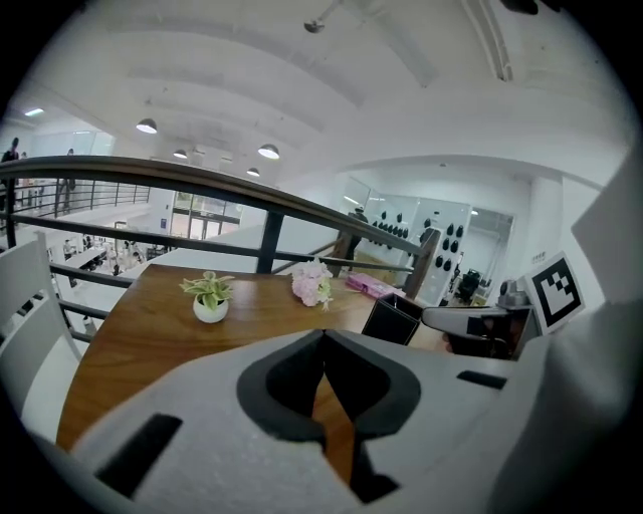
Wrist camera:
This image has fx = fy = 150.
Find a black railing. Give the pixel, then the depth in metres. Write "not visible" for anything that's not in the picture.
(272, 200), 0.5 metres

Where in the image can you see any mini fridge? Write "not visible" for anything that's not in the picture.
not visible

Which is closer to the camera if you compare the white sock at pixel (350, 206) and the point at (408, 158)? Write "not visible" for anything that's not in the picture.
not visible

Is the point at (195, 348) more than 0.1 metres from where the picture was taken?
yes

